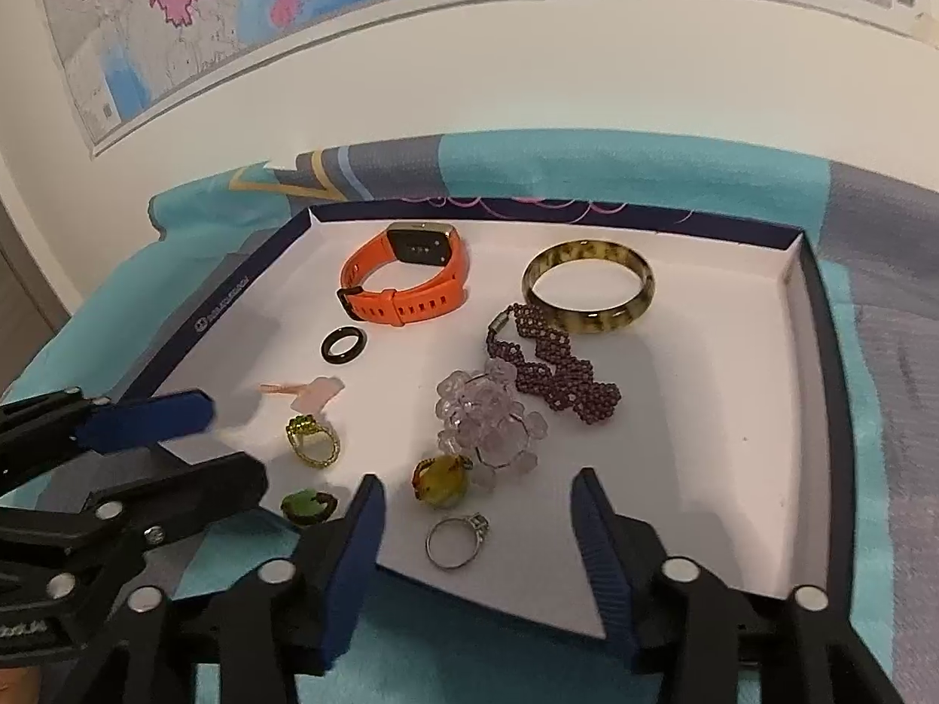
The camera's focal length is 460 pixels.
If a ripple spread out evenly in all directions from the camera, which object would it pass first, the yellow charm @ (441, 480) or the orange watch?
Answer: the yellow charm
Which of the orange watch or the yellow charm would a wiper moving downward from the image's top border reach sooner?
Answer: the orange watch
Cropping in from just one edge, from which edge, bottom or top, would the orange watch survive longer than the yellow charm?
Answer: bottom
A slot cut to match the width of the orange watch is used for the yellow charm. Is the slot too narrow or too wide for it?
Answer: too wide
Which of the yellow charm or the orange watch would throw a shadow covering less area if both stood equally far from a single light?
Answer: the yellow charm
